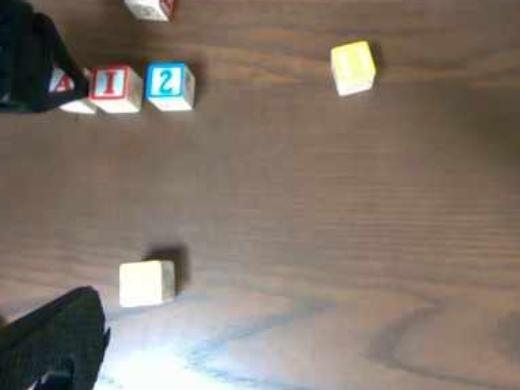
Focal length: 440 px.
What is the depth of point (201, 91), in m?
0.382
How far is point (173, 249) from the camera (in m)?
0.352
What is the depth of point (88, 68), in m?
0.392
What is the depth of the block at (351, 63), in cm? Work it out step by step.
Actual span ≈ 3.8 cm
Edges: (347, 46), (359, 92)
Apparent span = √((359 − 347)² + (92 − 46)²) = 48 px
Distance = focal length × actual span ÷ apparent span = 440 × 3.8 ÷ 48 = 34.8 cm
